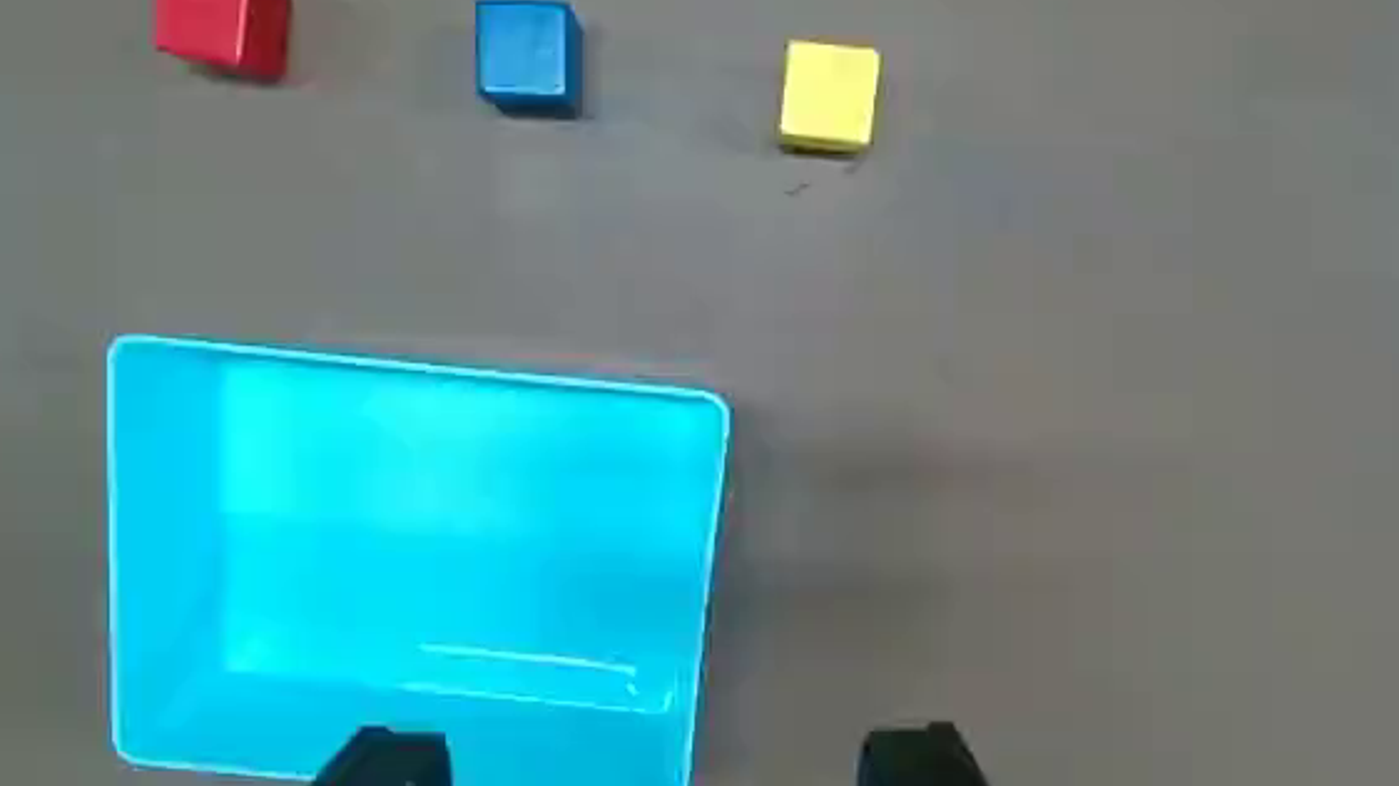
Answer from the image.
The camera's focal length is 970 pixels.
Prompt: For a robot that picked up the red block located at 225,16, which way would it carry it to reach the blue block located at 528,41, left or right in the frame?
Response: right

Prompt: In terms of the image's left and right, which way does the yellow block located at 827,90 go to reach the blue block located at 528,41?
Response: left

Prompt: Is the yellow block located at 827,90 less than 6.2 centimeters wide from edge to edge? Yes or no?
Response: yes

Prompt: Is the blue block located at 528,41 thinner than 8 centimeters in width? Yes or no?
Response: yes

